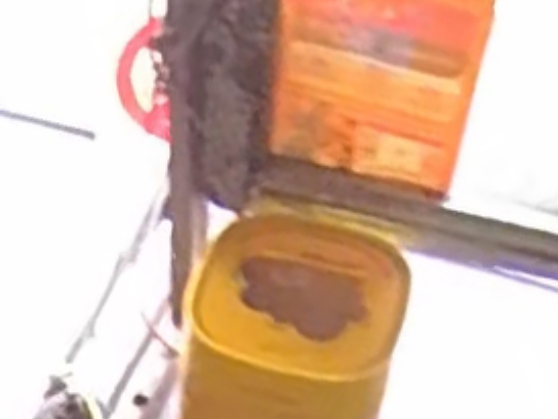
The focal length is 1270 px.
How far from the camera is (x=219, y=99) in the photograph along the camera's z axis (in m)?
0.644

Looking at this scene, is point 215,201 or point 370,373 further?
point 215,201

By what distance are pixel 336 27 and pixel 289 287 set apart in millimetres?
133

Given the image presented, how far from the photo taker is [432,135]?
64.4 centimetres

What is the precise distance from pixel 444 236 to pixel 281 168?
0.094m

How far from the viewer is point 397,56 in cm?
61.9

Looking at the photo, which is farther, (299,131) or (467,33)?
(299,131)

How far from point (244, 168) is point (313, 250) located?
0.190 ft

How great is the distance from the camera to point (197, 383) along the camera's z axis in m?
0.624

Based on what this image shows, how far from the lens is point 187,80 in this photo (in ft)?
2.080

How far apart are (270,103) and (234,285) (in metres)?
0.096

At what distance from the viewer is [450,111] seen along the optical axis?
63.3 cm

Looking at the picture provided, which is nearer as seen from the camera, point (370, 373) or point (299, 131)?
point (370, 373)

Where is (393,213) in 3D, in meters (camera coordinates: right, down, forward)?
(0.060, 0.002, 0.668)

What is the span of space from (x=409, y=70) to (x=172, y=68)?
116 millimetres

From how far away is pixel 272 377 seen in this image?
0.594m

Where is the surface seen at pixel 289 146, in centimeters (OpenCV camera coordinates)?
(0.5, -3.4, 67.6)

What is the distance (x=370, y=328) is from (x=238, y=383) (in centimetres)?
6.9

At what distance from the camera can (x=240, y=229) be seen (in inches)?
25.84

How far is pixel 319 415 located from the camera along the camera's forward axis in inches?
24.03

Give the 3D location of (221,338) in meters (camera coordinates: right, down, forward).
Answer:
(-0.026, 0.059, 0.586)
